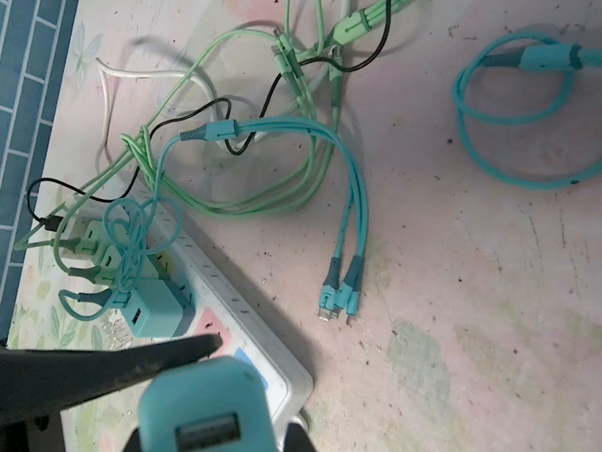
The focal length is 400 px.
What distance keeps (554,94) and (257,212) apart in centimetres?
18.9

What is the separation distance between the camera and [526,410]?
8.66 inches

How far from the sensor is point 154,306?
27.7 cm

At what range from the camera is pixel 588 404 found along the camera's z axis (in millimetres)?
209

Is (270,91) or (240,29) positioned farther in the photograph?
(240,29)

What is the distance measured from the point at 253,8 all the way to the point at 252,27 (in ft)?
0.056

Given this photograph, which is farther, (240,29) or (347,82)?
(240,29)

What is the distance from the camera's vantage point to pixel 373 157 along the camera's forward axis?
0.911 ft

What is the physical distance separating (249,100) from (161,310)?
0.595 feet

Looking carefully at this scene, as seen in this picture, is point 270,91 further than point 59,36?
No

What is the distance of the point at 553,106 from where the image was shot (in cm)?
22.6

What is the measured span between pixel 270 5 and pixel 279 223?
18.1 centimetres

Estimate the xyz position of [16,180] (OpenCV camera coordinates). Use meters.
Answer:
(-0.502, -0.074, 0.617)

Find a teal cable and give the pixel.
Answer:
(528, 59)

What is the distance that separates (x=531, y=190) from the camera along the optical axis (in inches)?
9.05

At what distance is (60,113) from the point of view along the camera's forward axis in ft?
1.910

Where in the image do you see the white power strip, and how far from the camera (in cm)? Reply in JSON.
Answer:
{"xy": [241, 311], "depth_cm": 29.5}

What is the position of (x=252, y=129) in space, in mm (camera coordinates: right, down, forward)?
(-36, -63, 280)

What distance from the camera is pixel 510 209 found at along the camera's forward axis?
0.234 metres
